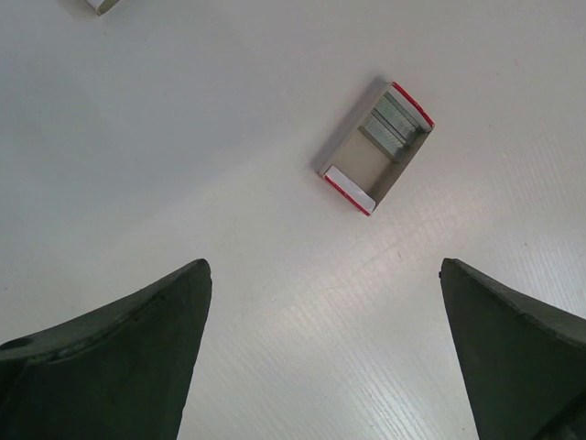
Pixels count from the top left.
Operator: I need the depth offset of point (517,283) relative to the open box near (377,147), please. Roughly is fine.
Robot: 5cm
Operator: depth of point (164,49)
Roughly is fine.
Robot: 19cm
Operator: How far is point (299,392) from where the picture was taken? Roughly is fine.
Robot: 25cm
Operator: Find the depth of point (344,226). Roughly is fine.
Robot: 23cm
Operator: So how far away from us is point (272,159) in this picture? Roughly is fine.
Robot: 22cm
